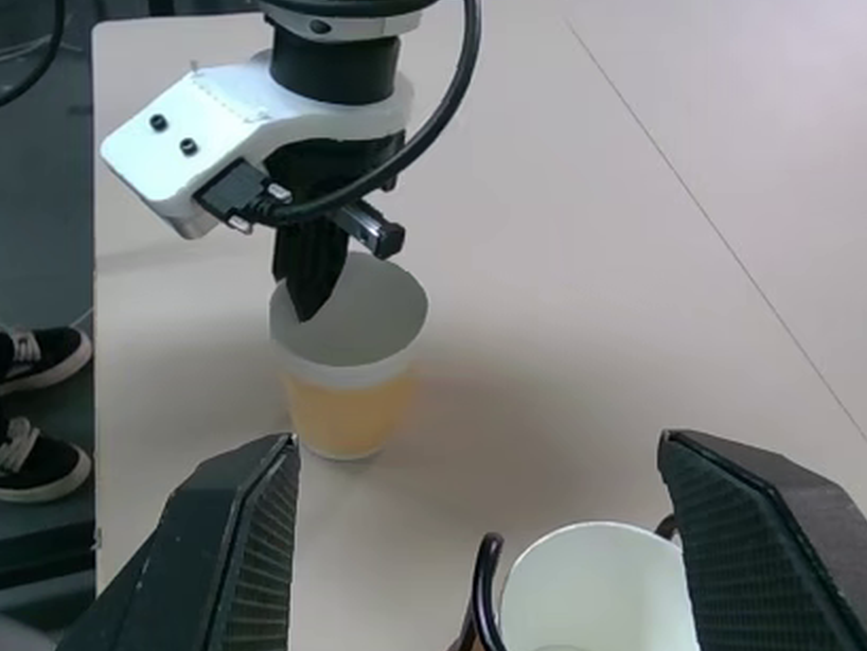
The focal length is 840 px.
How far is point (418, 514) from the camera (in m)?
0.395
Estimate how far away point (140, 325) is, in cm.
46.0
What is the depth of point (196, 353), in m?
0.450
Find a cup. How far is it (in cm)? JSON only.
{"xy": [348, 378], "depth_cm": 35.6}
